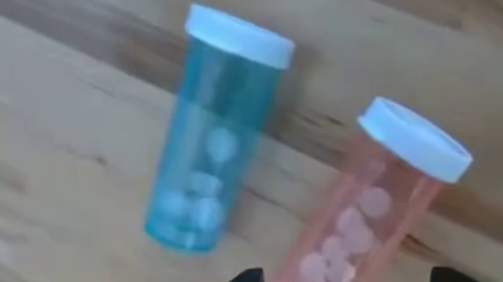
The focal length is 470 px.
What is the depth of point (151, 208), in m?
0.138
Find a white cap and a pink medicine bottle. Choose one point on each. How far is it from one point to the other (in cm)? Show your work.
White cap: pixel (231, 33), depth ≈ 11.8 cm
Pink medicine bottle: pixel (331, 275), depth ≈ 13.9 cm
Gap across the image ≈ 6.9 cm
Depth gap = 13.9 - 11.8 = 2.1 cm
Straight-line distance = √(gap across the image² + depth gap²) = √(6.9² + 2.1²) = 7.2 cm
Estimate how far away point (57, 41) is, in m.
0.149
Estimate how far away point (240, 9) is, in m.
0.130
